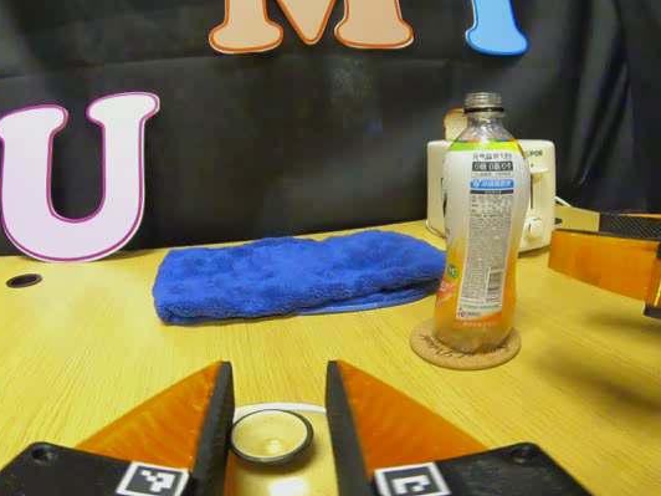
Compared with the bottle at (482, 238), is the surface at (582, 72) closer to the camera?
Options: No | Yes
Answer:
No
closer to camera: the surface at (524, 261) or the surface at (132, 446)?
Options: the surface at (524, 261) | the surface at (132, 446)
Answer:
the surface at (132, 446)
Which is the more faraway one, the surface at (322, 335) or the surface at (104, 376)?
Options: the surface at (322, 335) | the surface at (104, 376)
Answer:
the surface at (322, 335)
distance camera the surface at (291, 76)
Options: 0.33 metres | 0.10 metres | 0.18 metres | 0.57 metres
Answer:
0.57 metres
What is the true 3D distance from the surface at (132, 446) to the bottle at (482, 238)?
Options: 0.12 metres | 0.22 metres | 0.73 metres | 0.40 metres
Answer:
0.22 metres
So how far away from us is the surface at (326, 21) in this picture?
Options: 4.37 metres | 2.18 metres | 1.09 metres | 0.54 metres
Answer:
0.54 metres
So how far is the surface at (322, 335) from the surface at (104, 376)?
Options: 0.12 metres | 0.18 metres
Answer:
0.18 metres
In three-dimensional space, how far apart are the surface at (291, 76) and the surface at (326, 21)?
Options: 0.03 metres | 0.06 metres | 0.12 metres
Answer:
0.12 metres
